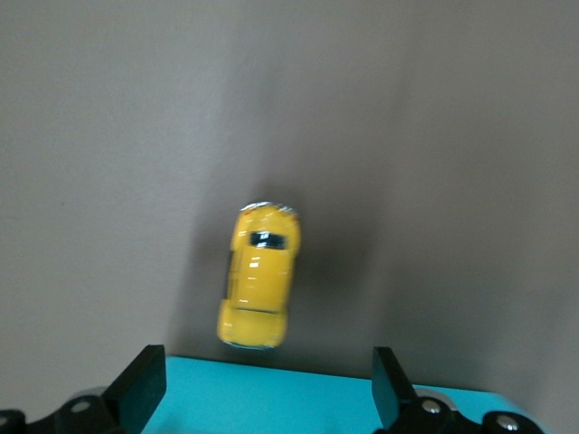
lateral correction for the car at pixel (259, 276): Left
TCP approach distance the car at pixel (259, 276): 0.07 m
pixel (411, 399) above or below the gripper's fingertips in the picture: Below
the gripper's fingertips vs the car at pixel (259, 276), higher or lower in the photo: Lower
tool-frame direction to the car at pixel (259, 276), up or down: Up
